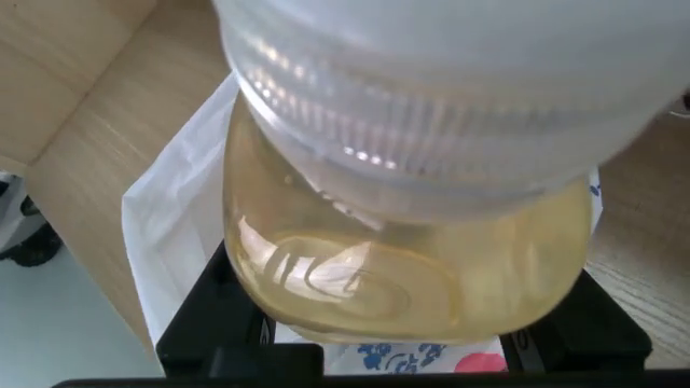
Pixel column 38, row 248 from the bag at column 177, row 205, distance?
Around 155.9 centimetres, point to point.
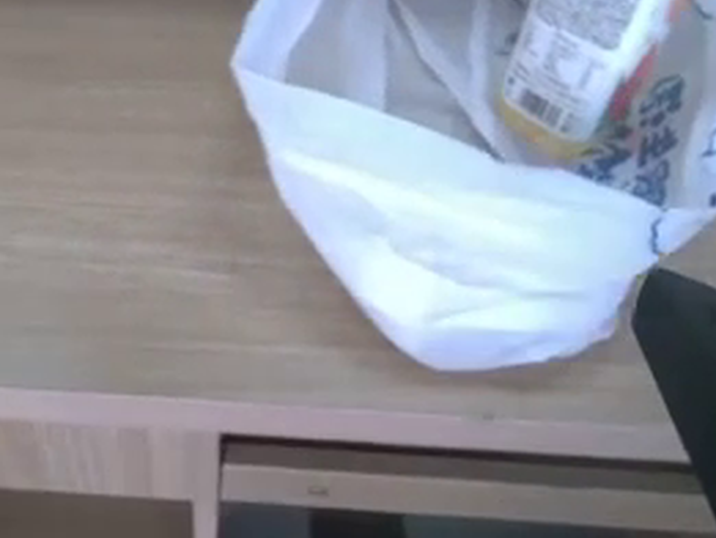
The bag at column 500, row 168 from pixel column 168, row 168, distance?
Around 17.8 centimetres, point to point.
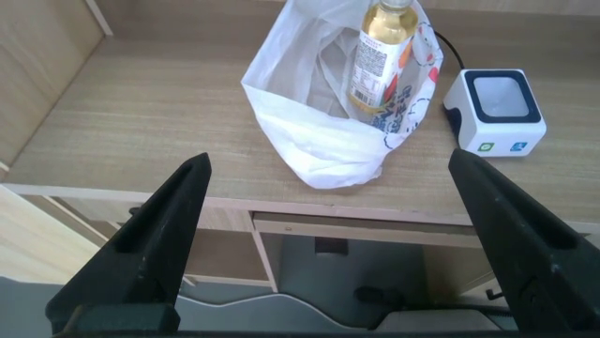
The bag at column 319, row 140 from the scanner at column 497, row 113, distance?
Around 24.6 centimetres, point to point.
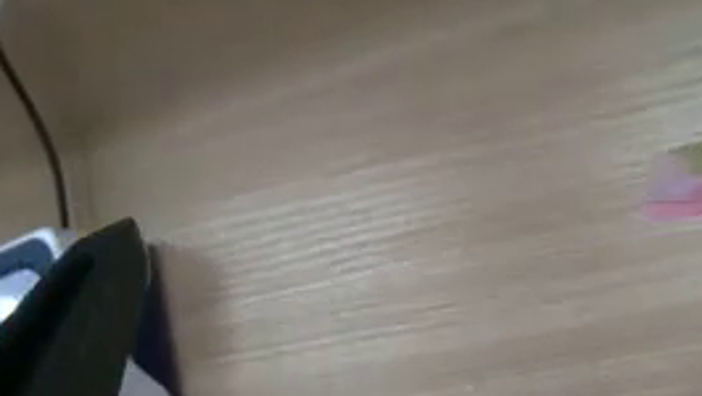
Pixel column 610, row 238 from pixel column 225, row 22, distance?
Around 23.2 centimetres, point to point.
